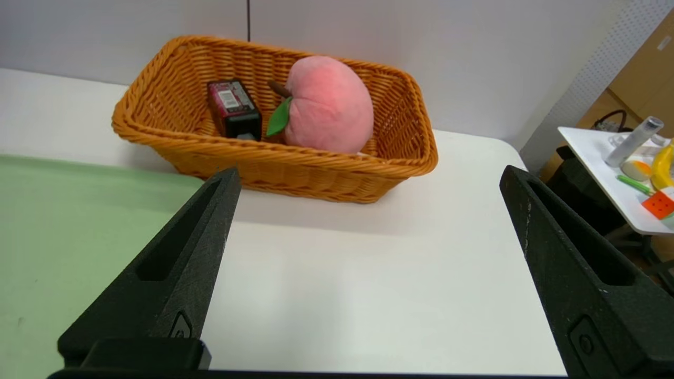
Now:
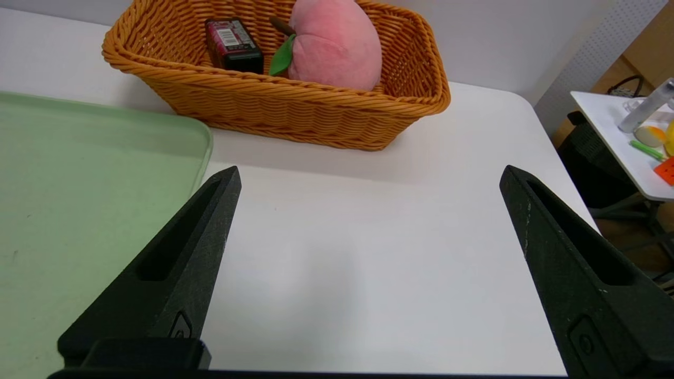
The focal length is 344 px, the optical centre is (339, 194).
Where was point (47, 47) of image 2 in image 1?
[57, 107]
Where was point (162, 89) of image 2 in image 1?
[166, 154]
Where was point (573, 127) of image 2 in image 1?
[561, 162]
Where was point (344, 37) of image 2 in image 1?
[337, 101]
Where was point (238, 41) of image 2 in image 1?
[238, 102]
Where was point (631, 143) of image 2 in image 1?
[618, 177]
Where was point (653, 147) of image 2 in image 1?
[640, 181]
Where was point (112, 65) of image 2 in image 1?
[121, 136]
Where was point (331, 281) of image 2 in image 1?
[327, 340]
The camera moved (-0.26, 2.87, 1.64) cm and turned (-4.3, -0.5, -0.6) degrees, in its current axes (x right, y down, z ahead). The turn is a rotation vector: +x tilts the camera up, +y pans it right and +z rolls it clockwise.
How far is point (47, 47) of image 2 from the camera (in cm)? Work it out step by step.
In image 1: (57, 107)
Lens distortion: small
With the camera's turn undone = (57, 107) rotated by (4.3, 0.5, 0.6) degrees = (57, 77)
Parallax in y = 77 - 47 = 30 px
Pixels from centre = 77 - 194 = -117 px
Depth = (focal length · move down - pixels from centre · move ahead) / parallax = (344 · 2.87 - (-117) · 1.64) / 30 = (987.28 - (-191.88)) / 30 = 1179.16 / 30 = 39.3 cm
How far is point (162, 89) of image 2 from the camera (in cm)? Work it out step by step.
In image 1: (166, 154)
Lens distortion: small
With the camera's turn undone = (166, 154) rotated by (4.3, 0.5, 0.6) degrees = (168, 126)
Parallax in y = 126 - 89 = 37 px
Pixels from centre = 126 - 194 = -68 px
Depth = (focal length · move down - pixels from centre · move ahead) / parallax = (344 · 2.87 - (-68) · 1.64) / 37 = (987.28 - (-111.52)) / 37 = 1098.8 / 37 = 29.7 cm
